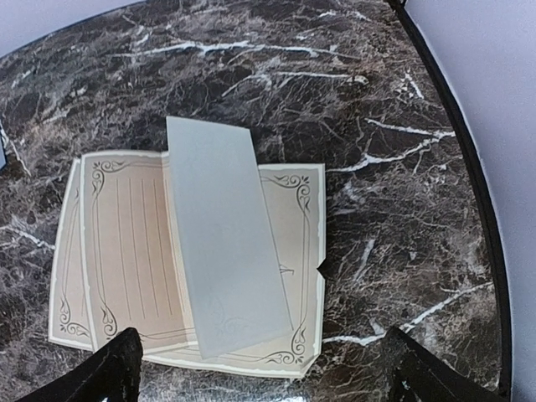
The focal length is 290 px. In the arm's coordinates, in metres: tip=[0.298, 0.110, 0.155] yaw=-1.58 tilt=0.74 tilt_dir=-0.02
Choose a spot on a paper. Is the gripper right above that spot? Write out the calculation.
Paper: pixel (239, 305)
Where the gripper would land: (260, 314)
Error right in the image: about -0.015 m
Error up in the image: about 0.008 m
Image right, in the arm's axes = (cos(yaw), sin(yaw)) = (cos(-1.58), sin(-1.58)) = (-0.009, -1.000)
Image up, in the arm's axes = (-sin(yaw), cos(yaw)) = (1.000, -0.009)
Move = error right * image right + error up * image up = -0.015 * (-0.009, -1.000) + 0.008 * (1.000, -0.009) = (0.008, 0.015) m
Target = tip + move = (0.298, 0.110) + (0.008, 0.015) = (0.306, 0.125) m
Length of the move = sqrt(0.008^2 + 0.015^2) = 0.017 m
Lined up (within 0.02 m)? 0.017 < 0.02, so yes
